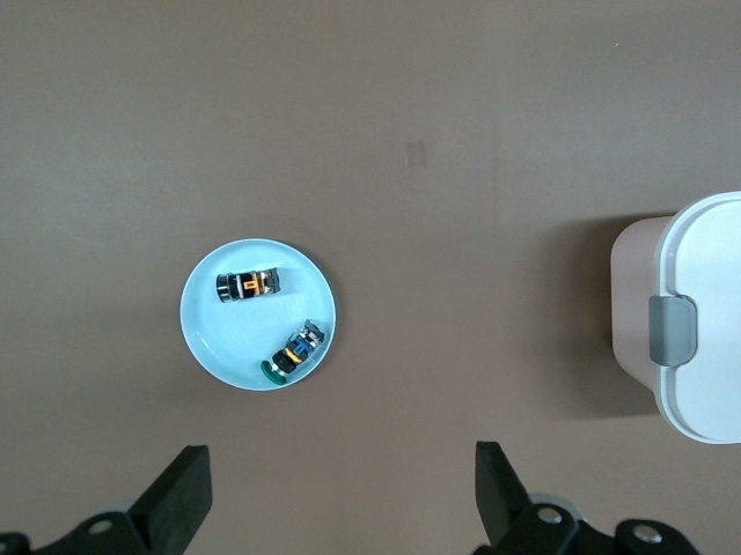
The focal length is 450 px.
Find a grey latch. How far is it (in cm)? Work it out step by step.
Location: (674, 330)
Endpoints: (672, 295), (672, 367)
Span in the image = 367 − 295 = 72 px
Real span ≈ 6.6 cm
Distance = focal length × real span ÷ span in the image = 450 × 6.6 ÷ 72 = 41.2 cm
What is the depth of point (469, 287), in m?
0.552
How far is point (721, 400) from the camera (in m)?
0.408
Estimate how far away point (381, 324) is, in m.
0.558
